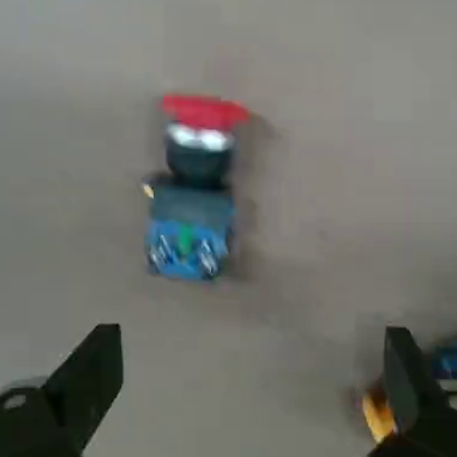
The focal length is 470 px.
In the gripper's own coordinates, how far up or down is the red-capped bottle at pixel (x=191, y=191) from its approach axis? In the gripper frame, the vertical correction needed to align with the red-capped bottle at pixel (x=191, y=191) is 4.1 cm up.
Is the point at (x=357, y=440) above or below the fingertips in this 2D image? In the 2D image, the point at (x=357, y=440) is below the fingertips.
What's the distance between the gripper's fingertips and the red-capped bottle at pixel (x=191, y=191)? The distance separating the red-capped bottle at pixel (x=191, y=191) from the fingertips is 7.4 cm.
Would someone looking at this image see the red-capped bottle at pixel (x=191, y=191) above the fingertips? Yes.
